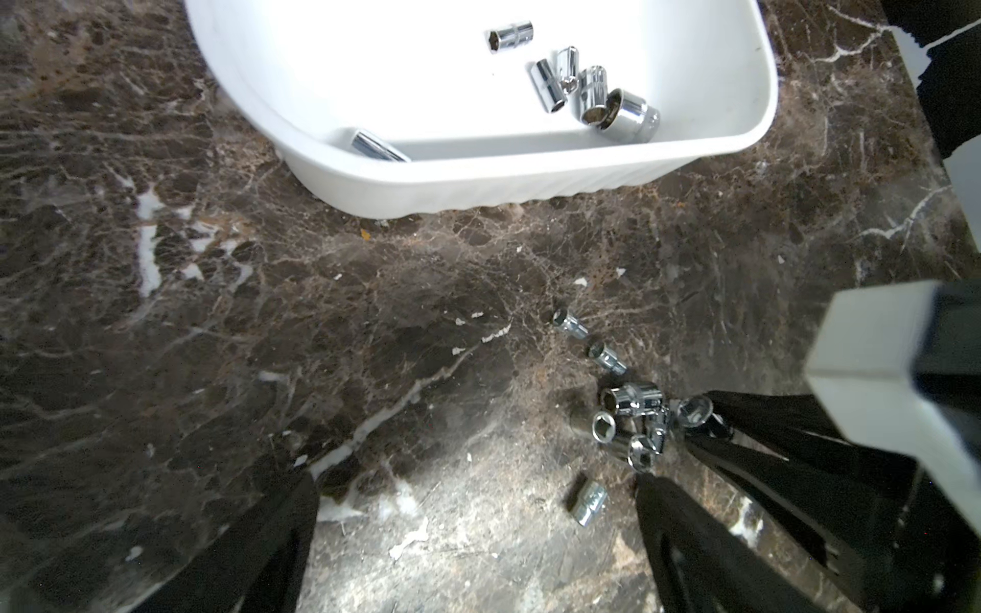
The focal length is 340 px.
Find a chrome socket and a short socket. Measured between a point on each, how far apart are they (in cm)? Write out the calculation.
Chrome socket: at (631, 120), depth ≈ 19.1 cm
Short socket: at (546, 84), depth ≈ 19.4 cm
Offset across the image ≈ 5.1 cm
Depth offset = 19.4 - 19.1 = 0.3 cm
Distance = √(offset across the image² + depth offset²) = √(5.1² + 0.3²) = 5.1 cm
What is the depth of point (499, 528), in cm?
15.6
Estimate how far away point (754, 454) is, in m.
0.14
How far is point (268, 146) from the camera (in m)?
0.15
